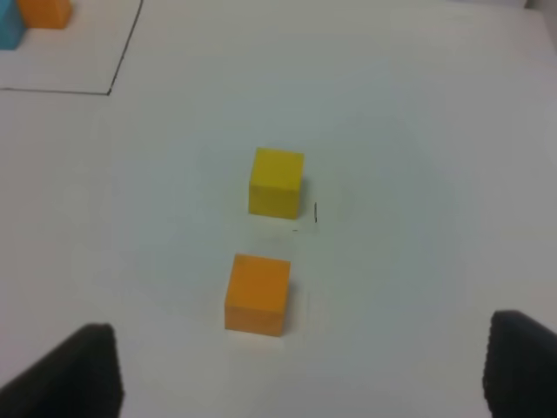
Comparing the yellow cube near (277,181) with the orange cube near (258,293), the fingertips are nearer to the orange cube.
